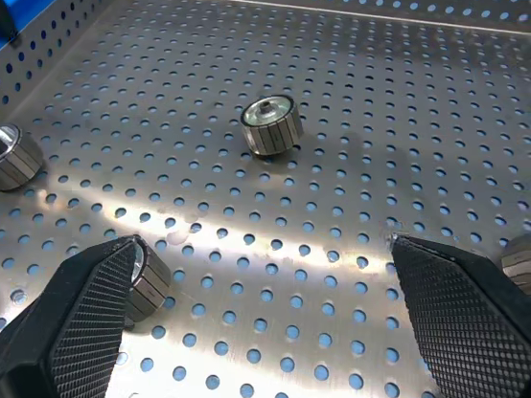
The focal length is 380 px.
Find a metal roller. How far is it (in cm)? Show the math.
Position in the image: (270, 120)
Endpoints: (243, 134), (299, 117)
Apparent span = sqrt((299 - 243)**2 + (134 - 117)**2) = 59 px
Real span ~ 3.7 cm
Distance = focal length * real span / apparent span = 380 * 3.7 / 59 = 23.8 cm
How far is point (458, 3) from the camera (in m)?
0.349
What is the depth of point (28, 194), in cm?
24.3
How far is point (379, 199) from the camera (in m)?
0.236
